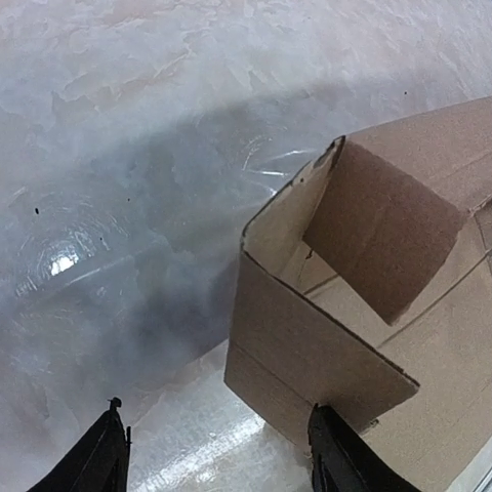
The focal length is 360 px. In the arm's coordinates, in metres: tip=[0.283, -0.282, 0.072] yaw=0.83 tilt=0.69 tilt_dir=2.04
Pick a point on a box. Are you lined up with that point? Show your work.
Box: pixel (379, 310)
Where the gripper would land if lowered vertically: (177, 384)
Error right in the picture ~ 0.051 m
Error up in the picture ~ 0.032 m
Picture right, in the arm's axes = (cos(yaw), sin(yaw)) = (cos(0.83), sin(0.83)) = (0.675, 0.738)
Picture up, in the arm's axes = (-sin(yaw), cos(yaw)) = (-0.738, 0.675)
Move = error right * picture right + error up * picture up = 0.051 * (0.675, 0.738) + 0.032 * (-0.738, 0.675) = (0.011, 0.059) m
New position = tip + move = (0.283, -0.282) + (0.011, 0.059) = (0.294, -0.223) m
Length of the move = sqrt(0.011**2 + 0.059**2) = 0.060 m
Lined up (within 0.02 m)? 0.060 >= 0.02, so no
